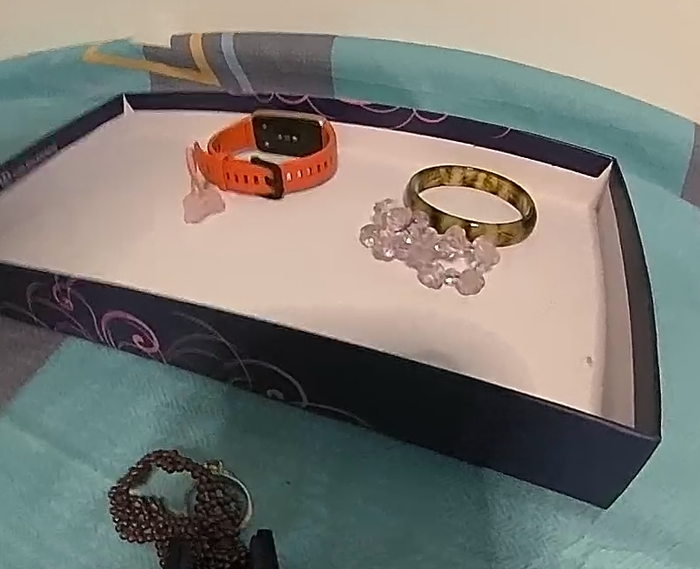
**Has the point at (9,319) got more than 370 millimeters of space between it and the camera?**
No

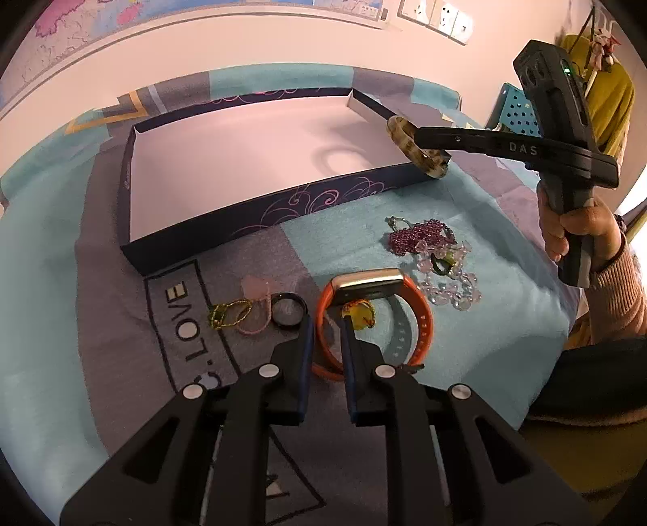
**Has the point at (485,271) got more than 400 millimeters of space between it and the camera?**
No

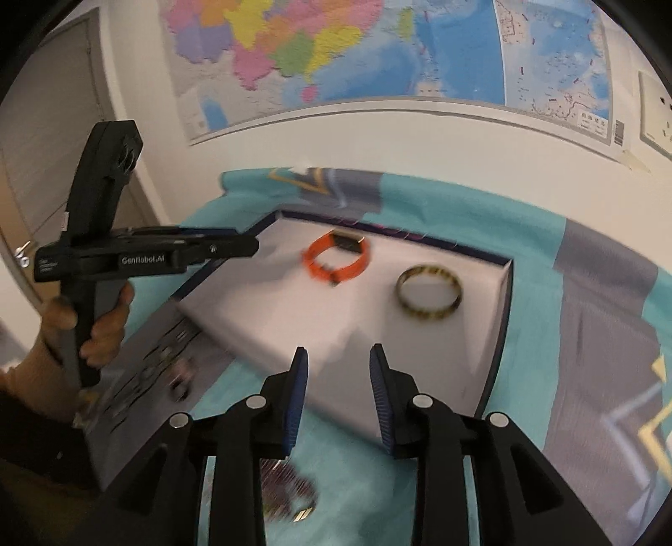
**Has the point at (343,242) got more than 100 millimeters of space between it and the camera?**
Yes

